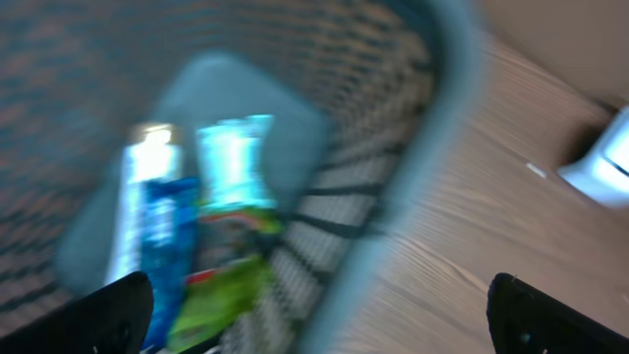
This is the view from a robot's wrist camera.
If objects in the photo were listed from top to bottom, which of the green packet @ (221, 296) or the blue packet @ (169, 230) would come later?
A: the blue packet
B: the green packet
B: the green packet
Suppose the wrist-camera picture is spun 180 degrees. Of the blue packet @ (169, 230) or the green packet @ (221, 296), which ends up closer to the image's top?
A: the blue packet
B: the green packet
B: the green packet
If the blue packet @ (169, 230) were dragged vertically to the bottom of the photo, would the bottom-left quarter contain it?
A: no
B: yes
B: yes
